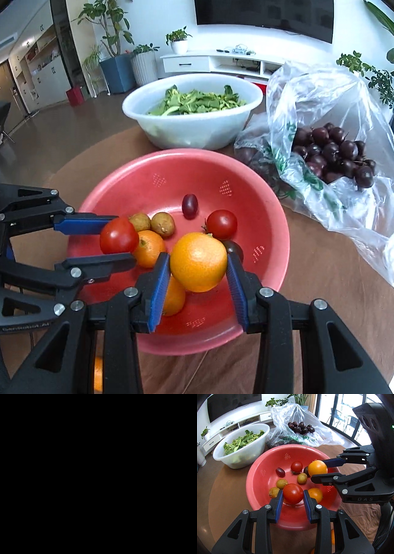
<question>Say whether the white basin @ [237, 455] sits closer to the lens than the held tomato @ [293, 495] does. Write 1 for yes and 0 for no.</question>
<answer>0</answer>
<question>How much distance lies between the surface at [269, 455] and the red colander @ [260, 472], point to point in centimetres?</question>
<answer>Roughly 4.8 cm</answer>
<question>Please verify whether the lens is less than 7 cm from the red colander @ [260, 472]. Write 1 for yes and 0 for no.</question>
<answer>0</answer>
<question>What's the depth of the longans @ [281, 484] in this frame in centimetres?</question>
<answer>Roughly 16.2 cm</answer>
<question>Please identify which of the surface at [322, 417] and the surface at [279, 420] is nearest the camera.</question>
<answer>The surface at [279, 420]</answer>
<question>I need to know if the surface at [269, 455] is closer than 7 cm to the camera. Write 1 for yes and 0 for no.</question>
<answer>0</answer>
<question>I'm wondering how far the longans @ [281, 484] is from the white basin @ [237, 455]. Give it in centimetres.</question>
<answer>Roughly 13.6 cm</answer>
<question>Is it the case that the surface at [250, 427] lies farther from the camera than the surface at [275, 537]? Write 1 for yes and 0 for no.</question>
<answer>1</answer>
